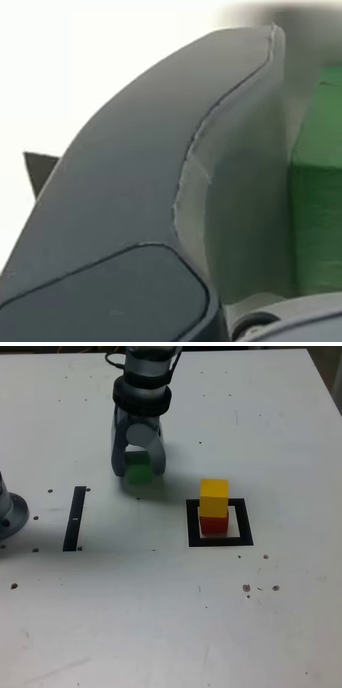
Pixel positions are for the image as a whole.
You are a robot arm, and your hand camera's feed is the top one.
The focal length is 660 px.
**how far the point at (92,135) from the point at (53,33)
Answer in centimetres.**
Roughly 8.7 centimetres in a straight line.

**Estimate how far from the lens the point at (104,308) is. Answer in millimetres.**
Roughly 73 millimetres.

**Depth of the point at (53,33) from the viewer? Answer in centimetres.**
Roughly 17.5 centimetres.

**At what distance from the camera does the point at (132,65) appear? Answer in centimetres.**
Maybe 17.3 centimetres.

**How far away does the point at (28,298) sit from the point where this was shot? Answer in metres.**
0.077 metres, roughly.

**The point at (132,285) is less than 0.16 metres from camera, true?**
Yes.

